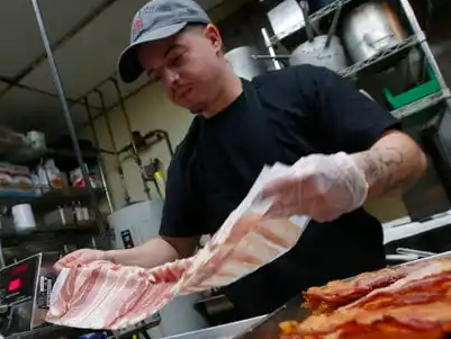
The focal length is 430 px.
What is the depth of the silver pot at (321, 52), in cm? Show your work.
Edge pixels: (289, 57), (347, 65)
Physical size ≈ 30.7 cm
Apparent size = sqrt((347 - 289)^2 + (65 - 57)^2) = 59 px
Depth = focal length * physical size / apparent size = 430 * 30.7 / 59 = 223.7 cm
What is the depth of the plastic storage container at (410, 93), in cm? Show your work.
Edge pixels: (386, 100), (436, 78)
Physical size ≈ 26.9 cm
Apparent size = sqrt((436 - 386)^2 + (100 - 78)^2) = 55 px
Depth = focal length * physical size / apparent size = 430 * 26.9 / 55 = 210.3 cm
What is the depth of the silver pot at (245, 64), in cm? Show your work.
Edge pixels: (238, 46), (255, 76)
Physical size ≈ 19.9 cm
Apparent size = sqrt((255 - 238)^2 + (76 - 46)^2) = 34 px
Depth = focal length * physical size / apparent size = 430 * 19.9 / 34 = 251.7 cm
